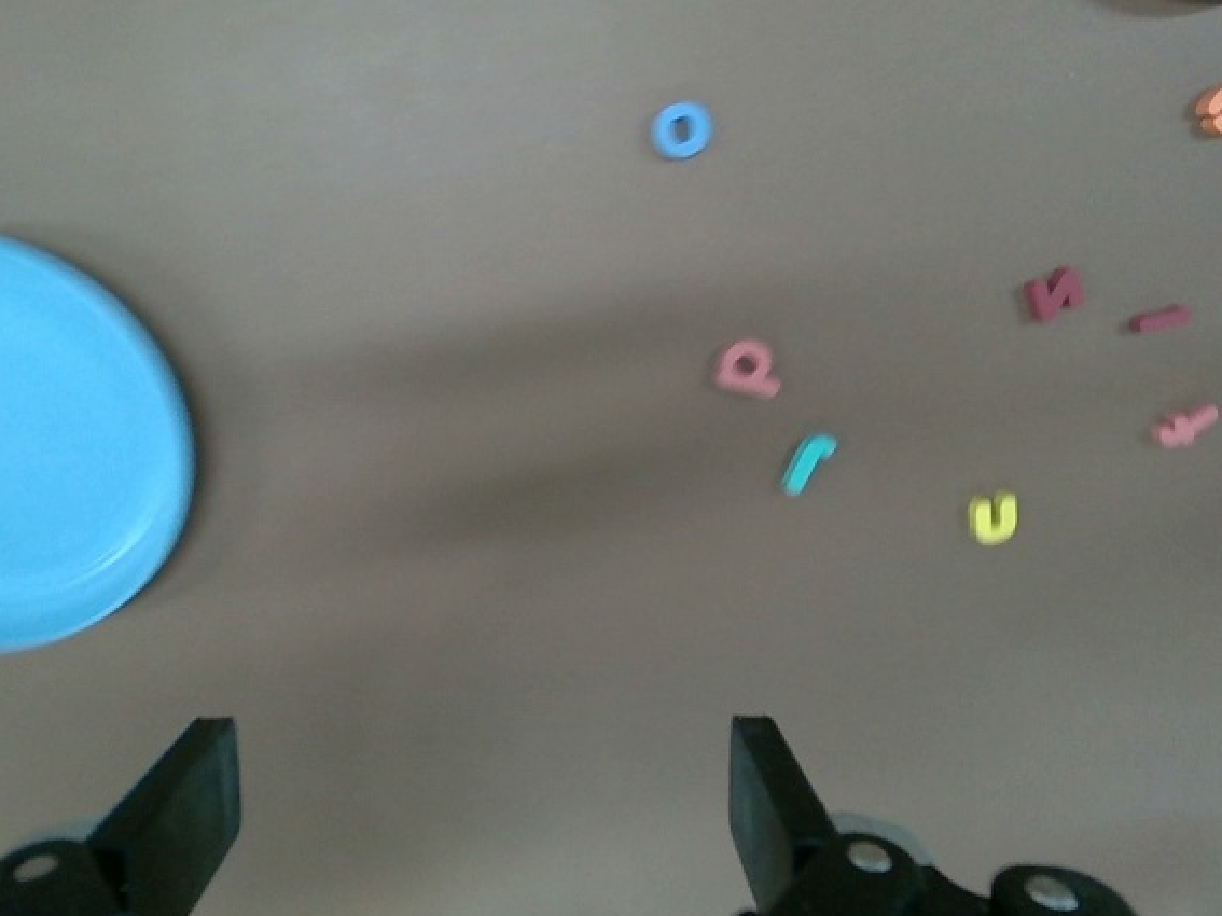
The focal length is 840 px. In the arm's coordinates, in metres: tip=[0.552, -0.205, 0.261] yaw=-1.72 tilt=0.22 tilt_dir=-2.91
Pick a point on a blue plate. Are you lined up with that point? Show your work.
Blue plate: at (18, 432)
Spot straight below the gripper: (472, 393)
Offset right in the picture ≈ -0.215 m
Offset up in the picture ≈ -0.007 m
Picture right, in the arm's axes = (cos(yaw), sin(yaw)) = (cos(-1.72), sin(-1.72)) = (-0.149, -0.989)
Picture up, in the arm's axes = (-sin(yaw), cos(yaw)) = (0.989, -0.149)
Move = offset right · picture right + offset up · picture up = -0.215 · (-0.149, -0.989) + (-0.007) · (0.989, -0.149) = (0.025, 0.214) m
Goal = tip + move = (0.552, -0.205) + (0.025, 0.214) = (0.577, 0.009) m
Length of the move = √(0.025² + 0.214²) = 0.215 m
Lined up (within 0.02 m)? 0.215 ≥ 0.02, so no
